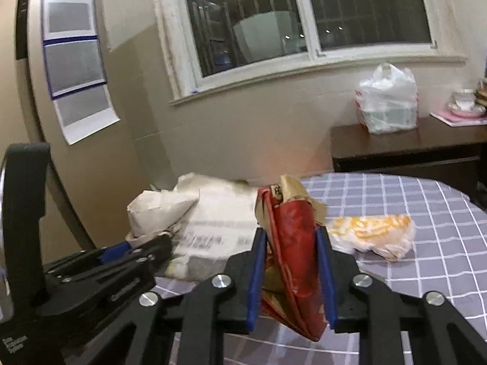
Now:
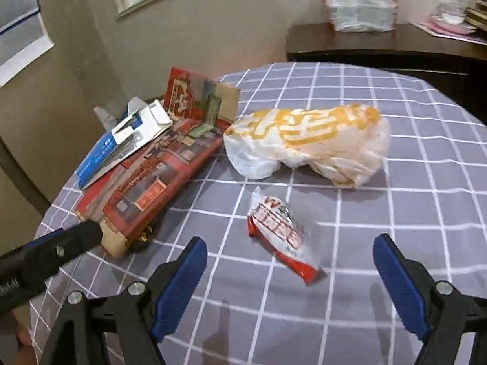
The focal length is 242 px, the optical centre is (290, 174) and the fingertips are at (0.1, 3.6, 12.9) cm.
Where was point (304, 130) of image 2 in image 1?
[369, 231]
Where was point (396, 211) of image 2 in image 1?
[420, 270]
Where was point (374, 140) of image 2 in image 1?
[407, 233]
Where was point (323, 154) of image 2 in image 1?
[380, 243]
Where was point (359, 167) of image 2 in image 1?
[399, 249]
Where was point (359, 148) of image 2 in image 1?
[400, 239]
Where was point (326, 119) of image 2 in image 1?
[382, 224]
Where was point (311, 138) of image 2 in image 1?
[374, 235]
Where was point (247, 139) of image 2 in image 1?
[334, 236]
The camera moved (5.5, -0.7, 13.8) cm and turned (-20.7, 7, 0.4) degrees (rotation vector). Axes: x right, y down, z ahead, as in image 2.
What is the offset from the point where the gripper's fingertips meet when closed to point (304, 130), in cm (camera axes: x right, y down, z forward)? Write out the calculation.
In image 1: (369, 231)
Lens distortion: too large to triangulate
Estimated depth ~ 16.9 cm
Right of the camera = (x - centre x) * depth / focal length = (304 - 290) * 16.9 / 242 = 1.0 cm
Down from the camera = (y - centre y) * depth / focal length = (130 - 174) * 16.9 / 242 = -3.1 cm
Offset = (right, down, depth) - fingertips = (1.0, -3.1, 16.9) - (0.1, 3.6, 12.9) = (0.9, -6.7, 4.0) cm
Would the fingertips close on that exact spot? no
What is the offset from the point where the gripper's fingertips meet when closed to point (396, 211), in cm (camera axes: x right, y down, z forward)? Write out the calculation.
In image 1: (420, 270)
Lens distortion: too large to triangulate
Estimated depth ~ 15.6 cm
Right of the camera ~ 7.4 cm
Down from the camera ~ 2.6 cm
Offset = (right, down, depth) - fingertips = (7.4, 2.6, 15.6) - (0.1, 3.6, 12.9) = (7.3, -1.0, 2.7) cm
Would the fingertips close on that exact spot? no
